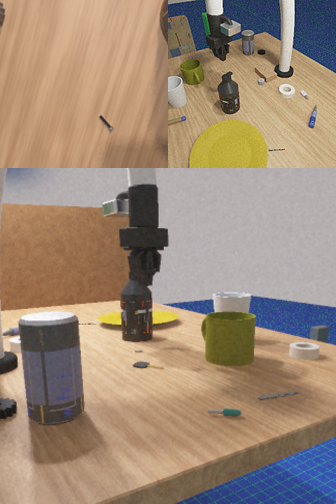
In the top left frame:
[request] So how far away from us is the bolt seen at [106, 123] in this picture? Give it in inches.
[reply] 10 inches
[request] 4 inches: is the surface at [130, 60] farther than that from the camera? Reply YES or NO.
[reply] YES
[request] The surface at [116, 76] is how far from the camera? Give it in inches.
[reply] 10 inches
